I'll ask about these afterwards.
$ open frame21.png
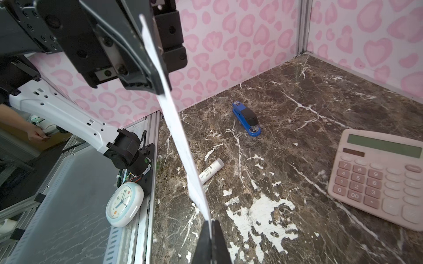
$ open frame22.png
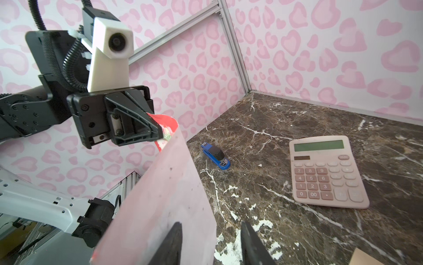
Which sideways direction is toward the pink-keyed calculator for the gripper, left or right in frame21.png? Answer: Right.
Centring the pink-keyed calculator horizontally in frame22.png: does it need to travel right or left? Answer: Left.
